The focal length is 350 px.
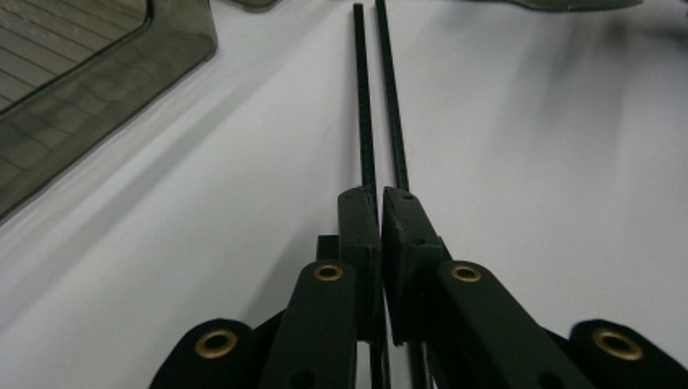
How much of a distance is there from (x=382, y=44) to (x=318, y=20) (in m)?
0.041

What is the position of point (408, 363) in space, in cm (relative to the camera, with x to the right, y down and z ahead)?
(1.7, 4.4, 9.0)

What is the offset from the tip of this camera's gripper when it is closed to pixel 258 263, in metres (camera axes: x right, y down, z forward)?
(-0.039, 0.017, 0.008)

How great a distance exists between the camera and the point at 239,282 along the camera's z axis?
4.57 inches

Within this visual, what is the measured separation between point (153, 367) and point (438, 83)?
0.556 feet

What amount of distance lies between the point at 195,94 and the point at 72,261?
0.277ft

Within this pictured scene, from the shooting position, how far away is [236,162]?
0.142 m

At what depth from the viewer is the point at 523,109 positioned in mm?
175

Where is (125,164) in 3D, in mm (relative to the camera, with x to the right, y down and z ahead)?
(-85, -12, 136)

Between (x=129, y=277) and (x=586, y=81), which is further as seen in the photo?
(x=586, y=81)

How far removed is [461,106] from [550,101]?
5.0 centimetres

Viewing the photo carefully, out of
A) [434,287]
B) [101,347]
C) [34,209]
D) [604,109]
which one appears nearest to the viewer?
[434,287]

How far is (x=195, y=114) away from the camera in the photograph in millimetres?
154

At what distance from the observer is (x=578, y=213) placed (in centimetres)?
14.4

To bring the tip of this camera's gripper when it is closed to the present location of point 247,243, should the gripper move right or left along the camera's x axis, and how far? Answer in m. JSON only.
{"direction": "left", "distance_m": 0.044}

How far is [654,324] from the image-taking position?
0.121 metres

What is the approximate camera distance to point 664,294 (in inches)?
5.03

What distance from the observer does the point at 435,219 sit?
0.446 ft

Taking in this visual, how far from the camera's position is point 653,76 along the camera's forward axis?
0.202 m

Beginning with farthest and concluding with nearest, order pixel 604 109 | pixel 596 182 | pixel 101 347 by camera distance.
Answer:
1. pixel 604 109
2. pixel 596 182
3. pixel 101 347

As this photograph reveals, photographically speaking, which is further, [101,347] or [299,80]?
[299,80]

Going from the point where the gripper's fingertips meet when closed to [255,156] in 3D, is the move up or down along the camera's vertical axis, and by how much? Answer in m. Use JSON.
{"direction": "up", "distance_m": 0.022}

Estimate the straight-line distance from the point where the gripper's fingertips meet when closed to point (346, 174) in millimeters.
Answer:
36

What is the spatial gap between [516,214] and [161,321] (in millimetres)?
134

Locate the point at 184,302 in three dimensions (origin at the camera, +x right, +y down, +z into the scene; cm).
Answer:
(-5.0, 3.4, 11.1)

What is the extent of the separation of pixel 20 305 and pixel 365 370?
106 mm

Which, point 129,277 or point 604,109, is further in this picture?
point 604,109
